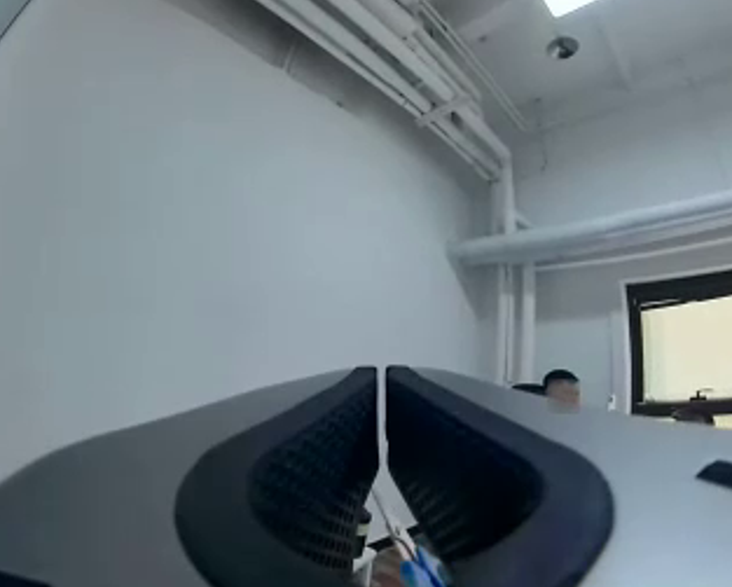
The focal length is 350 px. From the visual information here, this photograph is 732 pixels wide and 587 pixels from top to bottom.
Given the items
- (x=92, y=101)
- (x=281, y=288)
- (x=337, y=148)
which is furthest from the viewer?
(x=337, y=148)

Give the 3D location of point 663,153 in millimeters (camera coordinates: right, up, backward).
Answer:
(1984, 821, -1775)

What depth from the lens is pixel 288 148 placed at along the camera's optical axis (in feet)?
5.296

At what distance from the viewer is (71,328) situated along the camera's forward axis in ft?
3.335

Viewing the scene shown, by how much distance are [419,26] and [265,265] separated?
1483mm

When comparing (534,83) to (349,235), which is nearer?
(349,235)

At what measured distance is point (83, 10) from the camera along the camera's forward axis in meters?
0.908

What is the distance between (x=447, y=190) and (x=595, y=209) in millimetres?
1074

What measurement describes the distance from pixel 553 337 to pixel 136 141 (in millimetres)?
2678

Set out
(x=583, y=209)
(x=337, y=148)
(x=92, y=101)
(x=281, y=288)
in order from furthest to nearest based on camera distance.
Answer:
(x=583, y=209) > (x=337, y=148) > (x=281, y=288) > (x=92, y=101)

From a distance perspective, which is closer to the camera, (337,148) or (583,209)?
(337,148)

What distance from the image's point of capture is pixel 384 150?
6.865 ft

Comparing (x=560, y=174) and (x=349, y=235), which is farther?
(x=560, y=174)

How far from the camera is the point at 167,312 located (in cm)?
125.0

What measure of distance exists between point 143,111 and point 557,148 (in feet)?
8.751

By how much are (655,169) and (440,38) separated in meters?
1.669

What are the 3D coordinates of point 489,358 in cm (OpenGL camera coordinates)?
(92.2, -51.6, -263.3)

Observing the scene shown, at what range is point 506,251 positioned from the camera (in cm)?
221.7

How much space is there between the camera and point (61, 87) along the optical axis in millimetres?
922

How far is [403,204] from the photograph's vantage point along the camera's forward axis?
2178 millimetres

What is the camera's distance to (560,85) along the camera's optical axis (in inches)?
83.91

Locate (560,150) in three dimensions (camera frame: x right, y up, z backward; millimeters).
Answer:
(1479, 1020, -2288)

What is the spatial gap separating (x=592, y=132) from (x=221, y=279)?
8.599 feet
